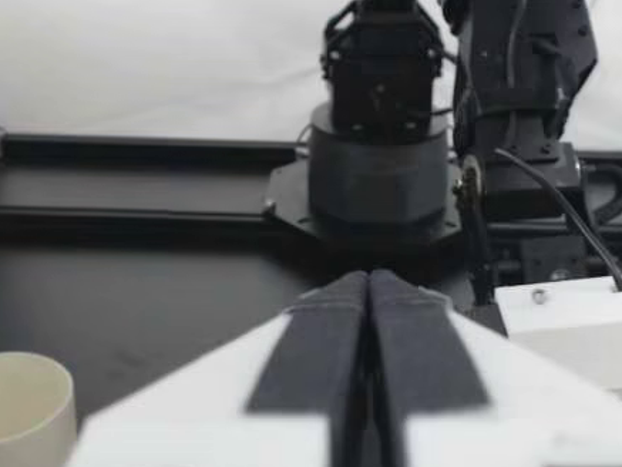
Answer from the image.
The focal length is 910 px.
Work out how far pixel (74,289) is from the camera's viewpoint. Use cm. 65.8 cm
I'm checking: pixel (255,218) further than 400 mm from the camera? yes
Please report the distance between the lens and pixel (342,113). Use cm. 66.2 cm
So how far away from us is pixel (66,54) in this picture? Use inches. 33.9 in
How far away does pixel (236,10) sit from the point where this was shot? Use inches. 33.3 in
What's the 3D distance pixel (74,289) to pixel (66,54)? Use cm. 29.5 cm
